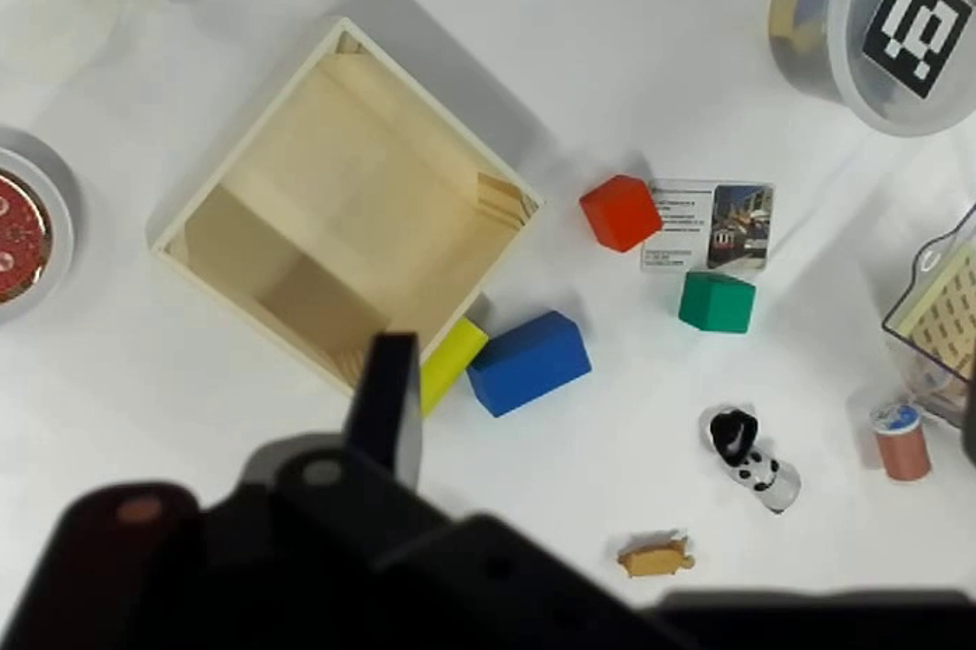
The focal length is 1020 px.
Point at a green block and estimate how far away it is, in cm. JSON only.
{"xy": [718, 295], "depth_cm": 57.5}
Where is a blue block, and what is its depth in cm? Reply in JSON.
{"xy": [532, 358], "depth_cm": 54.0}
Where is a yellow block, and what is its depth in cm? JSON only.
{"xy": [463, 341], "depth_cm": 52.6}
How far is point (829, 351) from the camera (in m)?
0.646
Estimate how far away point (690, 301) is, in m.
0.591
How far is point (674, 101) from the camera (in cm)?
57.3
